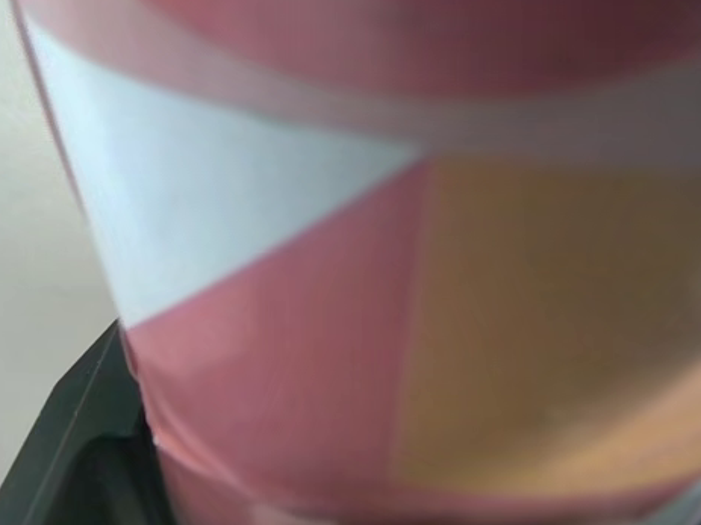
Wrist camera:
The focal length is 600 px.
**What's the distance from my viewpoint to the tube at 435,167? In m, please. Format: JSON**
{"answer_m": 0.054}

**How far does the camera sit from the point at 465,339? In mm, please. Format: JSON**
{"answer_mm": 56}

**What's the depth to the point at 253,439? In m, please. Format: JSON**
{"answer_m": 0.062}

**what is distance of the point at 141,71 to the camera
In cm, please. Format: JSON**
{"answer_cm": 6.4}

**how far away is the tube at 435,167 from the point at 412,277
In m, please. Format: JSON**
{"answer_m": 0.010}

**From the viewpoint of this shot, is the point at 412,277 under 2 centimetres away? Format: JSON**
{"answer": false}

